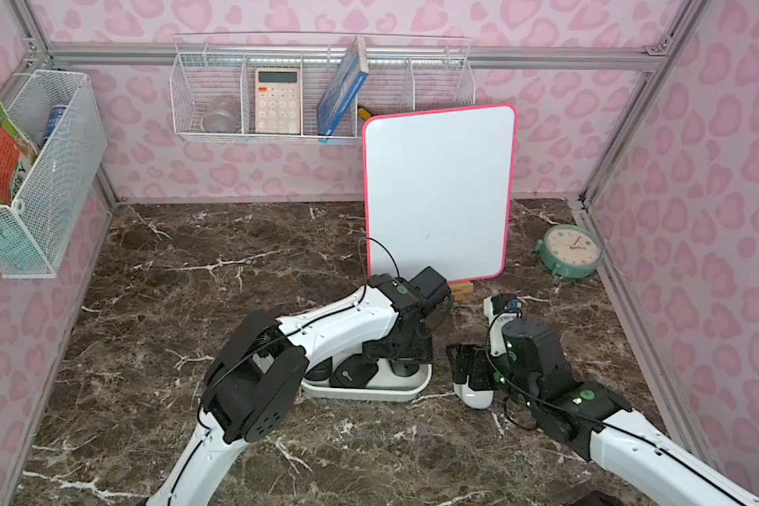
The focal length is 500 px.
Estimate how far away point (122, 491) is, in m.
0.82
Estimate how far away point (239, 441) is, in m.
0.57
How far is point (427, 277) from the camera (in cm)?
78.1
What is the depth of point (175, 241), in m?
1.17
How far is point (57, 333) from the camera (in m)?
1.05
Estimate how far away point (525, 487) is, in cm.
81.5
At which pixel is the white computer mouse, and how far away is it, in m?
(477, 399), 0.898 m
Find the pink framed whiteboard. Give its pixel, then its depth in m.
(438, 190), 0.913 m
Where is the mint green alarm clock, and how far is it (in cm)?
(567, 251), 109.0 cm
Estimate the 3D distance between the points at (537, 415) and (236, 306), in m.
0.62
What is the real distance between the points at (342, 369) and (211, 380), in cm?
37.7
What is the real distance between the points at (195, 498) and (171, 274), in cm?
56.8
